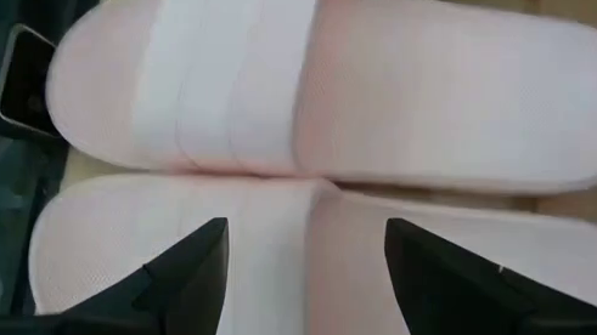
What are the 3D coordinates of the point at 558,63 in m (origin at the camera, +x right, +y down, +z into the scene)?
(0.109, -0.044, 0.174)

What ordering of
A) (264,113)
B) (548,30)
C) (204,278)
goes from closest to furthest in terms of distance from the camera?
(204,278), (264,113), (548,30)

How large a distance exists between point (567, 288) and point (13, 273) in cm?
26.0

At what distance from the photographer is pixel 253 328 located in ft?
0.438

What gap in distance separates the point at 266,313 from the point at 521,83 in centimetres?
14.0

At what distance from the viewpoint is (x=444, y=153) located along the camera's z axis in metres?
0.169

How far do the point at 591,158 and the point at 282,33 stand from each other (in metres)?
0.132

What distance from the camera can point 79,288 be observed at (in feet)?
0.514

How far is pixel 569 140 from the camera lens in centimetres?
16.7

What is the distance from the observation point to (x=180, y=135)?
153 millimetres

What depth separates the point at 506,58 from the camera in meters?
0.177

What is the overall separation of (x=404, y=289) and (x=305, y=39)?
0.306 feet

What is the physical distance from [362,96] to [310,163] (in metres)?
0.039

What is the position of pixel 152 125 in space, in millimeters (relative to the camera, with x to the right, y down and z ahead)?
(-59, -17, 156)

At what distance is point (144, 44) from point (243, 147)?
7.1 centimetres

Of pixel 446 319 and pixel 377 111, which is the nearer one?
pixel 446 319

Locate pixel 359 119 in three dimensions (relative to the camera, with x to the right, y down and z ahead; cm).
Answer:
(2.5, -2.0, 17.1)

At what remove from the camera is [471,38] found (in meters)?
0.180

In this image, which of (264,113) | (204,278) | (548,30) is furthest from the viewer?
(548,30)

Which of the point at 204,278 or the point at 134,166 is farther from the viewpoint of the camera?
the point at 134,166

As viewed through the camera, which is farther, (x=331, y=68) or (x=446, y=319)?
(x=331, y=68)

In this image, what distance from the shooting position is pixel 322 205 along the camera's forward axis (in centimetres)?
16.3

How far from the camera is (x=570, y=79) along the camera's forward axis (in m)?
0.172
